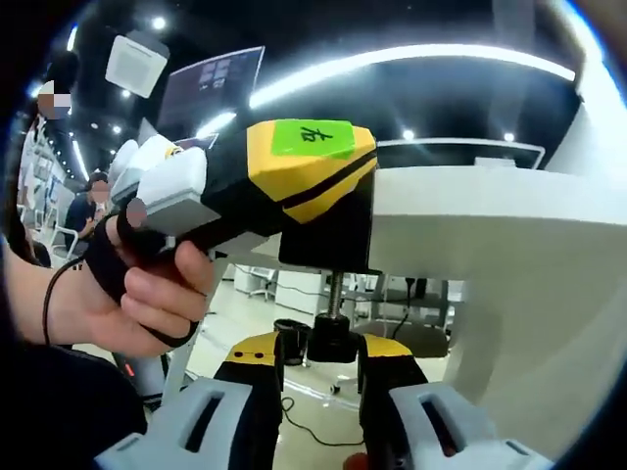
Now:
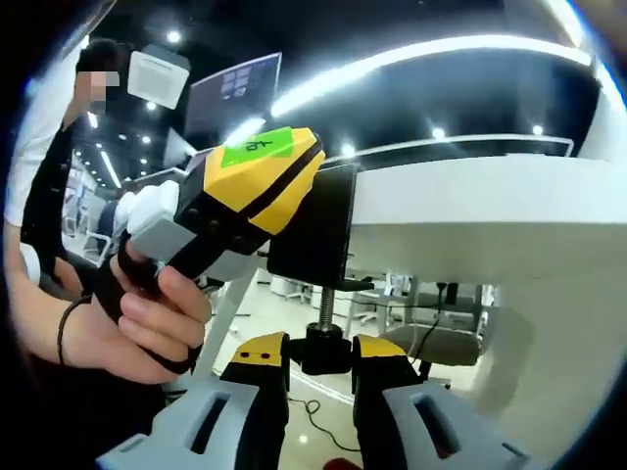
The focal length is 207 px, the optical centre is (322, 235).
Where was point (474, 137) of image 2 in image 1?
[444, 140]
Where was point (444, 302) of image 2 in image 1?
[413, 297]
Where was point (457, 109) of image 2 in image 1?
[430, 112]
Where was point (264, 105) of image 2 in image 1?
[241, 98]
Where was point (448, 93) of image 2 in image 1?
[423, 97]
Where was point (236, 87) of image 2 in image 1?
[215, 78]
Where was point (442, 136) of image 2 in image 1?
[412, 137]
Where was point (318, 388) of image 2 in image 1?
[291, 385]
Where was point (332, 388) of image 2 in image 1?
[305, 384]
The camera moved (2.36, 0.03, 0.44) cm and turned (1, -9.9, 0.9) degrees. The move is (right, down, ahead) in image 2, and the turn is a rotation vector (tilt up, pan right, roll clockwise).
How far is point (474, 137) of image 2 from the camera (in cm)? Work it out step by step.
Match in image 1: (444, 140)
Lens distortion: too large to triangulate
Depth ≈ 219.2 cm
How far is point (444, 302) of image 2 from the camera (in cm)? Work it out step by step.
Match in image 1: (413, 297)
Lens distortion: too large to triangulate
Depth ≈ 51.8 cm
